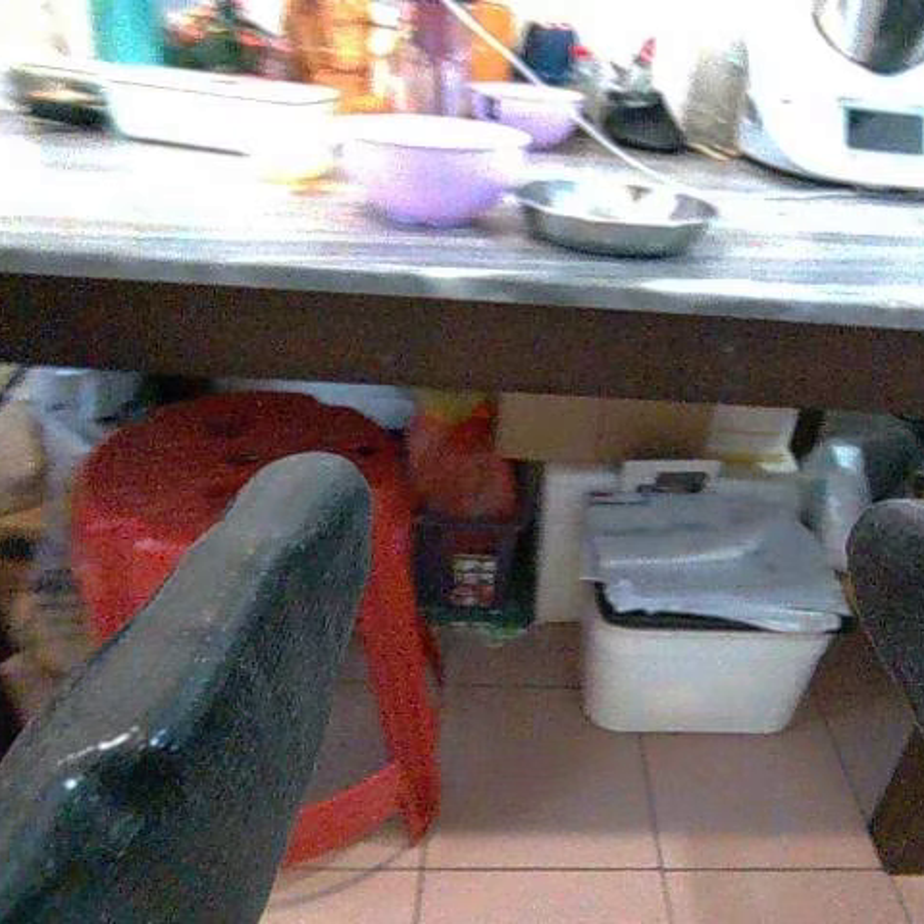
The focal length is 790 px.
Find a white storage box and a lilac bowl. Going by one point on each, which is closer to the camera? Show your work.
White storage box: pixel (651, 678), depth: about 102.2 cm
Lilac bowl: pixel (434, 172), depth: about 53.2 cm
Depths: 53.2 < 102.2
Answer: lilac bowl
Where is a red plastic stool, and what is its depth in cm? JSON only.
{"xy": [122, 511], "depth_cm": 67.5}
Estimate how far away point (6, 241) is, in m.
0.47
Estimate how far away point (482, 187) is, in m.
0.55
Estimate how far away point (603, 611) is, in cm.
95.6
